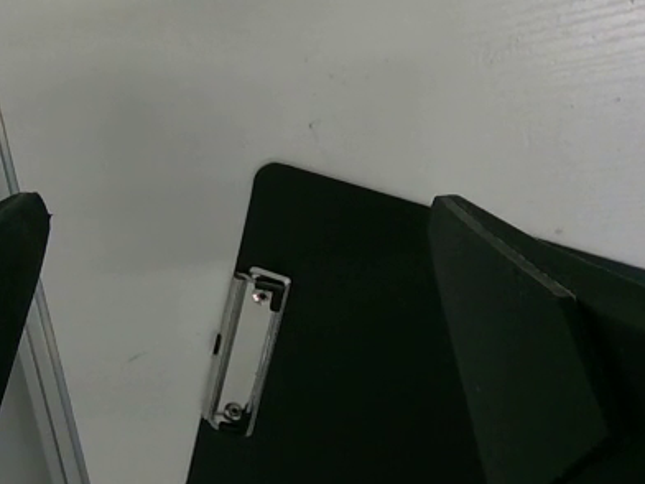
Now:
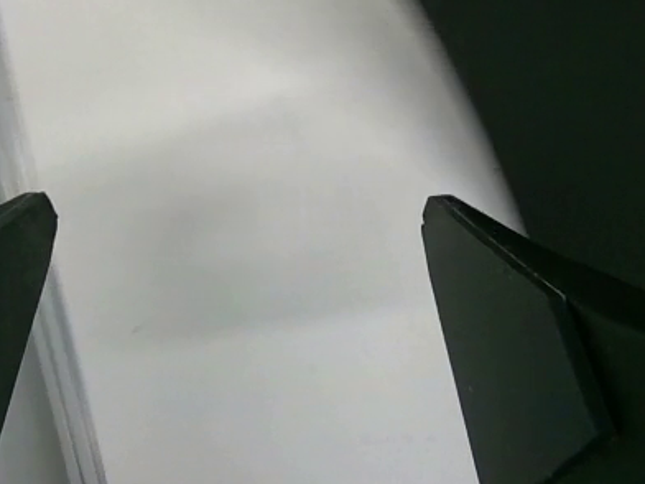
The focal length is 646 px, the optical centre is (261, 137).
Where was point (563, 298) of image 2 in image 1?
on the gripper
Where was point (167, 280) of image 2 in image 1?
[169, 313]
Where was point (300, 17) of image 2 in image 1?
[346, 36]
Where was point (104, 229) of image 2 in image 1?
[99, 250]
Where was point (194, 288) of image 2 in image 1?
[200, 325]
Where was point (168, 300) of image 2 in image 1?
[170, 334]
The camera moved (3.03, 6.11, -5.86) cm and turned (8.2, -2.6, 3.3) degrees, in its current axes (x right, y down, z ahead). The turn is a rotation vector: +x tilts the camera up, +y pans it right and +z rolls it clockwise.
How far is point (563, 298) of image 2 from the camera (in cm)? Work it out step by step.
Match in image 1: it moves with the camera, so can't triangulate
Depth ≈ 8.5 cm
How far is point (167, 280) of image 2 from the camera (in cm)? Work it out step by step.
Match in image 1: (169, 313)
Lens distortion: small
Corrected for the turn = (169, 313) rotated by (-8.2, 2.6, -3.3) degrees = (208, 420)
Disparity in y = 420 − 280 = 140 px
Pixels from centre = 420 − 137 = 283 px
Depth = (focal length × move down − pixels from centre × move ahead) ÷ disparity = (646 × 6.11 − 283 × (-5.86)) ÷ 140 = (3947.06 − (-1658.38)) ÷ 140 = 5605.44 ÷ 140 = 40.0 cm
